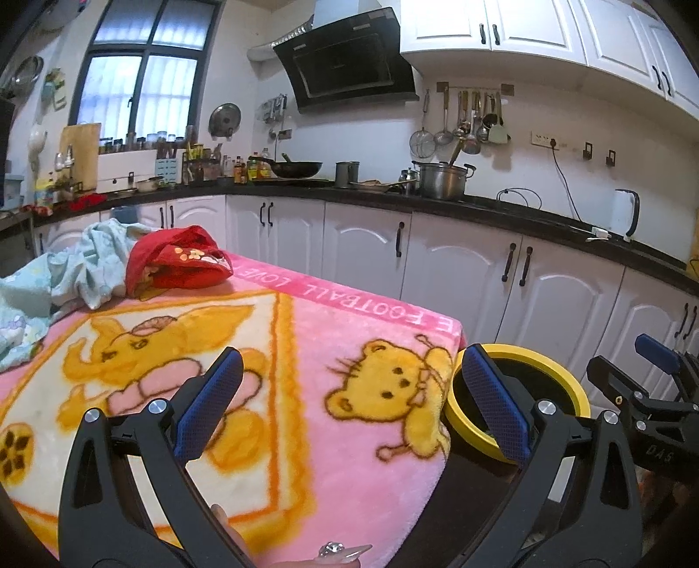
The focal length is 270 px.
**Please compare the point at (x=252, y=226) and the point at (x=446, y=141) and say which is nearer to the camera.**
The point at (x=446, y=141).

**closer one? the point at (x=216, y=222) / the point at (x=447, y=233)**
The point at (x=447, y=233).

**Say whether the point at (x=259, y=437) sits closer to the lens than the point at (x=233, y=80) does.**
Yes.

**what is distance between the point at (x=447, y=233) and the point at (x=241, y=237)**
~1.20 m.

